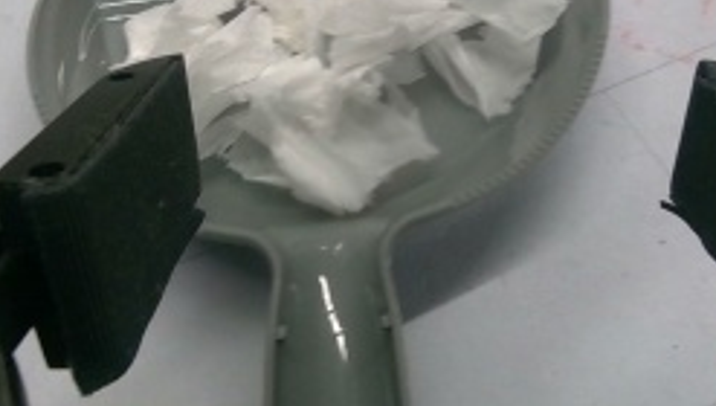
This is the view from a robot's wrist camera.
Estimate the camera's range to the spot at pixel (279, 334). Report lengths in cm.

The camera is 14.8 centimeters from the spot at pixel (279, 334).

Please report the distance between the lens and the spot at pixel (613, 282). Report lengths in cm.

Around 16.7 centimeters.

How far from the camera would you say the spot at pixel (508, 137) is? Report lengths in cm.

Maybe 18.6 centimeters.

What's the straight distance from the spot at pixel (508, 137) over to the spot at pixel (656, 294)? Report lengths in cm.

I'd say 6.0 centimeters.

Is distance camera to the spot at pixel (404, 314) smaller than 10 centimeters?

No

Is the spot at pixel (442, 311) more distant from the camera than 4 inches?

Yes

